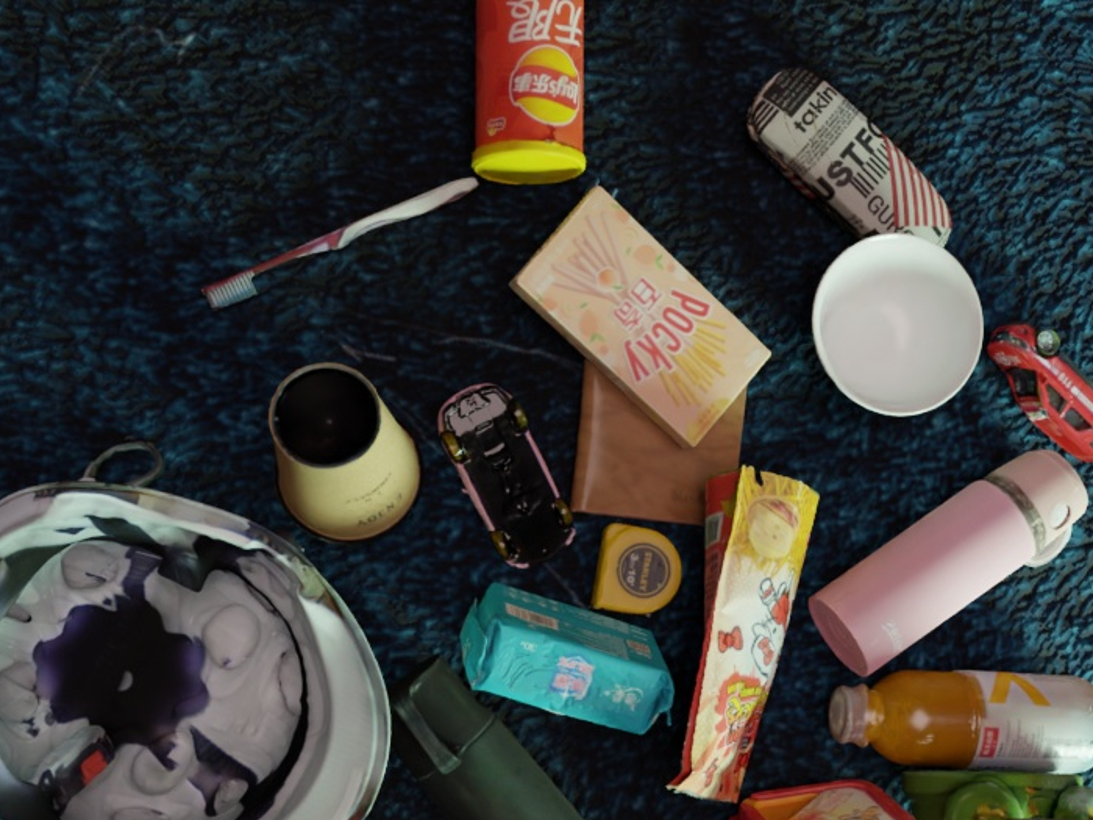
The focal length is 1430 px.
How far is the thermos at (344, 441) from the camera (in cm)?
84.5
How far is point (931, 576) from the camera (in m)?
0.94
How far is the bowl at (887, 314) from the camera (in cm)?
95.6
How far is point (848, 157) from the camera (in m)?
0.94
